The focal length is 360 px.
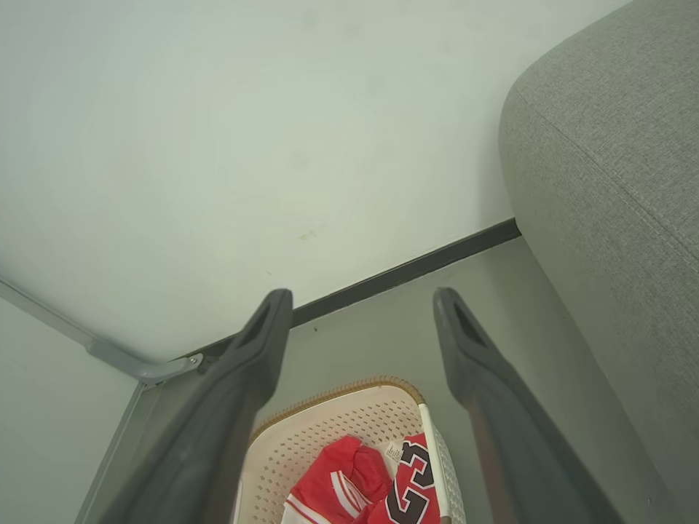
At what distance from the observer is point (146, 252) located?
73.7cm

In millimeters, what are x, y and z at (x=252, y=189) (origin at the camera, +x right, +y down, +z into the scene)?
(-164, -123, 636)

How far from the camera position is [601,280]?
0.261 metres

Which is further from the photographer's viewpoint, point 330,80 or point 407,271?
point 407,271

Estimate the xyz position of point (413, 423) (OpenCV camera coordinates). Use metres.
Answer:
(0.091, 0.229, 0.488)

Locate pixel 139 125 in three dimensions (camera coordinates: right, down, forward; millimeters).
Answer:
(-314, -204, 571)

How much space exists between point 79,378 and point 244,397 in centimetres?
101.5

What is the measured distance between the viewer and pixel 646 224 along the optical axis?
21.1 centimetres

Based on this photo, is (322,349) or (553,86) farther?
(322,349)

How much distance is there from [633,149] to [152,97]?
587mm

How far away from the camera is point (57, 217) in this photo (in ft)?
2.264

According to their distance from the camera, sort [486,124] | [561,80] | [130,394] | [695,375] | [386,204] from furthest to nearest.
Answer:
[130,394] → [386,204] → [486,124] → [561,80] → [695,375]

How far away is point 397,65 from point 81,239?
25.90 inches

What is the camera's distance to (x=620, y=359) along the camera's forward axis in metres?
0.271

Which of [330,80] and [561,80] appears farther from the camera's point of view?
[330,80]

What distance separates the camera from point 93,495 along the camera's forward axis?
2.509 feet

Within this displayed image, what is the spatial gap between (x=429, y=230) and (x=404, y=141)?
0.594 ft

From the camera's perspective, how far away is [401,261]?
2.408ft

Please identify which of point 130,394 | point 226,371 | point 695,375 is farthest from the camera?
point 130,394

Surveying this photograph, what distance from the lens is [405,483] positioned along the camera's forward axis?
0.391 metres

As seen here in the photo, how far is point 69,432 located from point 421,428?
0.789m

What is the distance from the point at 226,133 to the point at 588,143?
0.490 metres

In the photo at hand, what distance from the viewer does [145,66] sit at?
0.515 metres
